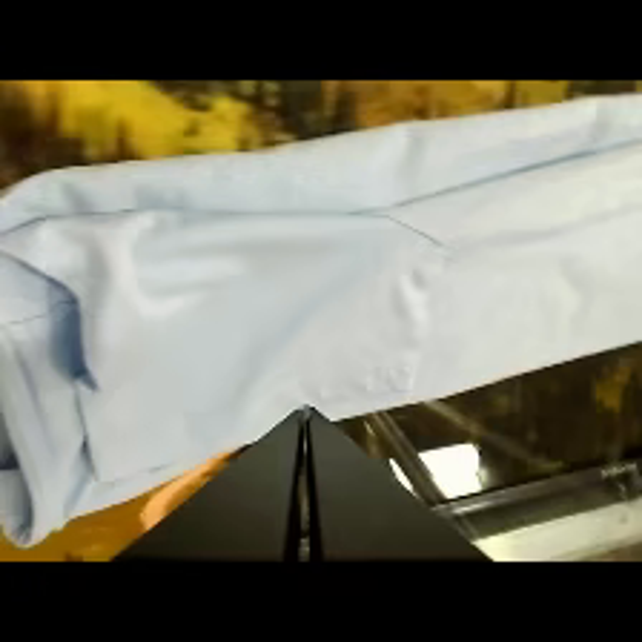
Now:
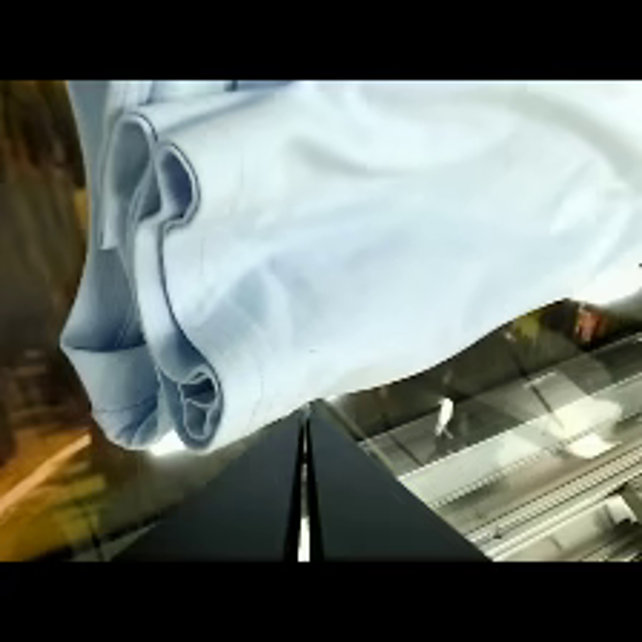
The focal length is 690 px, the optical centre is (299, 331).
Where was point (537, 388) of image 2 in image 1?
[615, 475]
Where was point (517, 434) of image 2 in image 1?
[596, 518]
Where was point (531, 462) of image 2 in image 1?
[616, 550]
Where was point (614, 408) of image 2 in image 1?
out of view
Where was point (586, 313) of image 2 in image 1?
out of view
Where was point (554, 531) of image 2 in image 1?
out of view
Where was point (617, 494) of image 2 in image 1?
out of view
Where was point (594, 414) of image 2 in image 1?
out of view
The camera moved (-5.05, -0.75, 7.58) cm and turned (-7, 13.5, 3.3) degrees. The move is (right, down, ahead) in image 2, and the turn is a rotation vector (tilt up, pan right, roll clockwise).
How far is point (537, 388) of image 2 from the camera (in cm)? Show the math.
Match in image 1: (615, 475)
Lens distortion: small
Corrected for the turn = (615, 475) rotated by (7, -13.5, -3.3) degrees = (436, 369)
Shift in x = 436 - 537 = -101 px
Pixels from centre = 436 - 299 = 137 px
Depth = (focal length · move right - pixels from centre · move ahead) / shift = (690 · (-5.05) - 137 · 7.58) / (-101) = (-3484.5 - 1038.46) / (-101) = -4522.96 / (-101) = 44.8 cm
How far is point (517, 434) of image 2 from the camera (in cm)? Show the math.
Match in image 1: (596, 518)
Lens distortion: small
Corrected for the turn = (596, 518) rotated by (7, -13.5, -3.3) degrees = (420, 409)
Shift in x = 420 - 517 = -97 px
Pixels from centre = 420 - 299 = 121 px
Depth = (focal length · move right - pixels from centre · move ahead) / shift = (690 · (-5.05) - 121 · 7.58) / (-97) = (-3484.5 - 917.18) / (-97) = -4401.68 / (-97) = 45.4 cm
